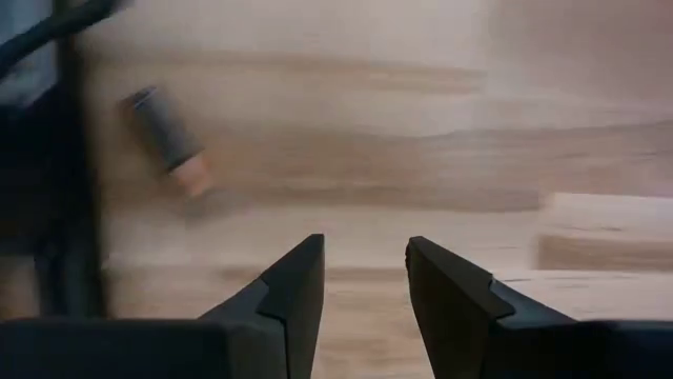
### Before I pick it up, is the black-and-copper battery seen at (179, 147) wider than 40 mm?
no

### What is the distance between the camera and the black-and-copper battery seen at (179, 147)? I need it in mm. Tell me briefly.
About 151 mm from the camera.

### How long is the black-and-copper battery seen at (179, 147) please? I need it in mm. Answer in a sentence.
I'd say 50 mm.

